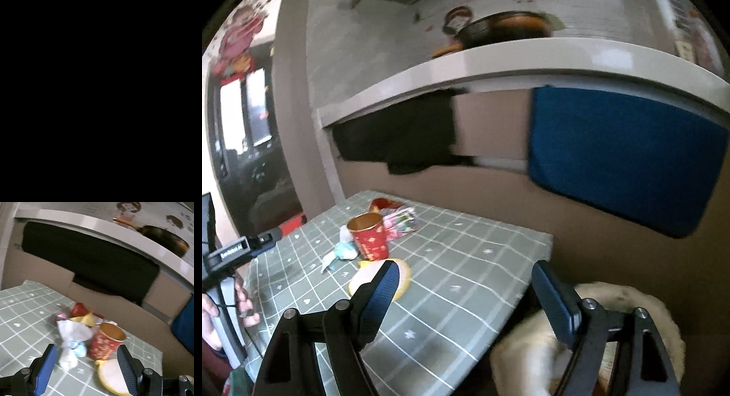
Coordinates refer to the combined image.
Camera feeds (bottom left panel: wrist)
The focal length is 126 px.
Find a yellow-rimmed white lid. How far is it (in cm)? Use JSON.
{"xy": [111, 376], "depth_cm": 23.9}
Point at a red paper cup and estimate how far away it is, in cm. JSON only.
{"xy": [104, 342], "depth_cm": 25.5}
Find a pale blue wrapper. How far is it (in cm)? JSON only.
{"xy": [79, 349], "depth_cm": 25.7}
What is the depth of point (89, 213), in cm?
84.5
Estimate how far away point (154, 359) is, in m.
0.39
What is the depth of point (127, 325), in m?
0.48
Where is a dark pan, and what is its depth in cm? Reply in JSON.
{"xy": [165, 238], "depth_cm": 45.3}
